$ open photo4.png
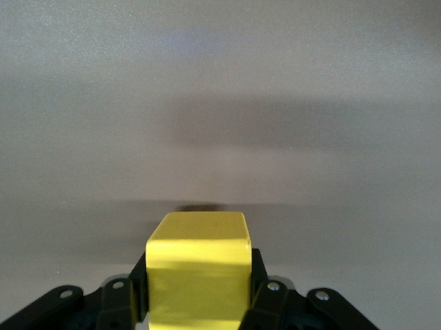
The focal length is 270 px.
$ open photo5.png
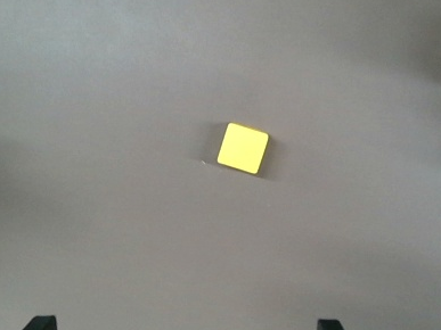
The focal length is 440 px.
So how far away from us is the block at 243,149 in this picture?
523 mm.
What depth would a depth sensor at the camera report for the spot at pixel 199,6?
554 mm.
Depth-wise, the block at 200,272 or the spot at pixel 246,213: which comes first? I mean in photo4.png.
The block at 200,272.
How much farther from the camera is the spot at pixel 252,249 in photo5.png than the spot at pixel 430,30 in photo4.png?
424 mm.
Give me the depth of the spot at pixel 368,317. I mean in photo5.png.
578 mm.
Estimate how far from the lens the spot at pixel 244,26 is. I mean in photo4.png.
151 mm.
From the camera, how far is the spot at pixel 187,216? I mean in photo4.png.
167 mm.
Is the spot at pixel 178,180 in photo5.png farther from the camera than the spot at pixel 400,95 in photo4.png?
Yes.
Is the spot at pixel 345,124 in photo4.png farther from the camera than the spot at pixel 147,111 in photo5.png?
No.
